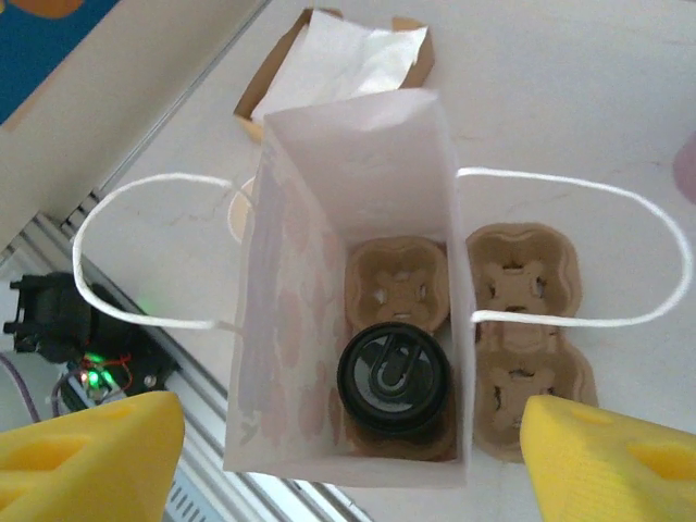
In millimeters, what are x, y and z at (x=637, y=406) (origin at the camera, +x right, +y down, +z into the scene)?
(264, 131, 382)

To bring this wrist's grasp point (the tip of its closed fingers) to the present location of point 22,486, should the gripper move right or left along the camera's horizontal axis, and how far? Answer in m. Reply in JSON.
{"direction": "left", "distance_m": 0.045}

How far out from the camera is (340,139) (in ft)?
0.944

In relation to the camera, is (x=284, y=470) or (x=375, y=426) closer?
(x=284, y=470)

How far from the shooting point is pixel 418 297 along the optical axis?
466mm

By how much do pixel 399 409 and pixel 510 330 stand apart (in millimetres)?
136

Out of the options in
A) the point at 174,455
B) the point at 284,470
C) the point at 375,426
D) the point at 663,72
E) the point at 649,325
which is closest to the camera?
the point at 174,455

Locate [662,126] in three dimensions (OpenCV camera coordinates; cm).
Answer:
(35.3, -15.0, 47.1)

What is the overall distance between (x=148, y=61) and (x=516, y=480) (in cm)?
81.0

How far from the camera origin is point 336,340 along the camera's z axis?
1.343ft

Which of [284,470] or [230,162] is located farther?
[230,162]

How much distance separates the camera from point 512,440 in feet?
1.185

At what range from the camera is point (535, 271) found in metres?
0.434

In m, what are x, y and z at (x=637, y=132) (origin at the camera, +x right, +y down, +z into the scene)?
(0.329, -0.145, 0.477)

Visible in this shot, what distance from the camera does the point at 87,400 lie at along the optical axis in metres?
0.550

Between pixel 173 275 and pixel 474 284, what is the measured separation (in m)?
0.400

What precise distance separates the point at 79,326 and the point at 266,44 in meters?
0.526

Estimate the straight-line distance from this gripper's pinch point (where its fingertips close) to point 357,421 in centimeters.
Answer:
25.0

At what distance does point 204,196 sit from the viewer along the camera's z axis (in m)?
0.622

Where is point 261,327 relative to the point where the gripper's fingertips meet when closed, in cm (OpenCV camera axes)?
(-5.2, 0.7, 16.4)

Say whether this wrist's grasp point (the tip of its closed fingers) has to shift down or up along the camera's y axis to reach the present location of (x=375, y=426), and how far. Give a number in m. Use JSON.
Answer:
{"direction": "down", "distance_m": 0.088}

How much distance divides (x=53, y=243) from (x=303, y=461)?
0.605 m

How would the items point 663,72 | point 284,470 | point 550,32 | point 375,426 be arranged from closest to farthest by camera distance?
1. point 284,470
2. point 375,426
3. point 663,72
4. point 550,32

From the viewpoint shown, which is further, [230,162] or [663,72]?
[230,162]

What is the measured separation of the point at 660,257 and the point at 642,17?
1.062 feet

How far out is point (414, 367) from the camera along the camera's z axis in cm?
32.5

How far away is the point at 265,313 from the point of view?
265 mm
